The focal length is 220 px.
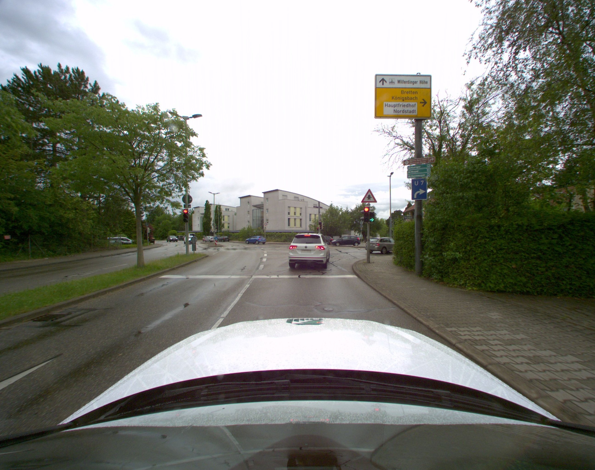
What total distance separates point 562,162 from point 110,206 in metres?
27.0

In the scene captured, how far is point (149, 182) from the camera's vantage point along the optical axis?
346 inches

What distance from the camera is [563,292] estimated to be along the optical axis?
498 cm

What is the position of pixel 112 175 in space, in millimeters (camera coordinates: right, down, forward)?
(-6223, -1890, 7315)

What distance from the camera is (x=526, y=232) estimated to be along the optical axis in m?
5.18

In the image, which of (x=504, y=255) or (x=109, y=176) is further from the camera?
(x=109, y=176)

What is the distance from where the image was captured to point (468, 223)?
18.8 feet

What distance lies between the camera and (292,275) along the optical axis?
855cm

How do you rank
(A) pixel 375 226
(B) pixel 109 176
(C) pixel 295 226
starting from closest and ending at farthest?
1. (B) pixel 109 176
2. (C) pixel 295 226
3. (A) pixel 375 226

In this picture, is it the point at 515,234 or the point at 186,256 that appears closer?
the point at 515,234

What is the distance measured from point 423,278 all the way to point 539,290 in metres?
2.68

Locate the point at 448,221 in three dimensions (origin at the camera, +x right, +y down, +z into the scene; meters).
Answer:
(4.32, -0.36, 6.53)

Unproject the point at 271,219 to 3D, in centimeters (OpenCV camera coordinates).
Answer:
(-792, -368, 5768)

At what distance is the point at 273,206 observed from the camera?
56693mm

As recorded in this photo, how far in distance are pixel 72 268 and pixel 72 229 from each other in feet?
28.7

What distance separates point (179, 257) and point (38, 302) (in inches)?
316

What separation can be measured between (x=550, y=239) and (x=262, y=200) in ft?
213

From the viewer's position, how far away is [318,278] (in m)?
7.94

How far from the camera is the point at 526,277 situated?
205 inches

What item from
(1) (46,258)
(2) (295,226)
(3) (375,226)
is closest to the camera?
(1) (46,258)

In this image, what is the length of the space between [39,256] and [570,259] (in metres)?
25.9

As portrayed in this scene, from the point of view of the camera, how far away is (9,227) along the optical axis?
13.4 metres

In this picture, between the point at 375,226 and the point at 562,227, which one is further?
the point at 375,226
